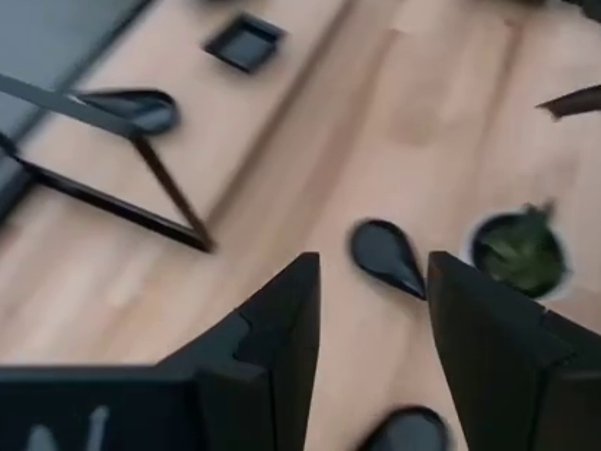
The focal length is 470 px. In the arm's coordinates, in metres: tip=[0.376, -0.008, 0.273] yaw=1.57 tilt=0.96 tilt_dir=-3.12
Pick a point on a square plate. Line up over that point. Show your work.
Square plate: pixel (241, 45)
Where the gripper would land: (359, 441)
Offset right in the picture ≈ -0.108 m
Offset up in the picture ≈ 0.342 m
Picture right, in the arm's axes = (cos(yaw), sin(yaw)) = (cos(1.57), sin(1.57)) = (0.001, 1.000)
Picture up, in the arm's axes = (-sin(yaw), cos(yaw)) = (-1.000, 0.001)
Move = offset right * picture right + offset up * picture up = -0.108 * (0.001, 1.000) + 0.342 * (-1.000, 0.001) = (-0.342, -0.108) m
New position = tip + move = (0.376, -0.008) + (-0.342, -0.108) = (0.034, -0.116) m
Distance to move = sqrt((-0.342)^2 + (-0.108)^2) = 0.359 m
Lined up before the move (within 0.02 m)? 0.359 >= 0.02, so no
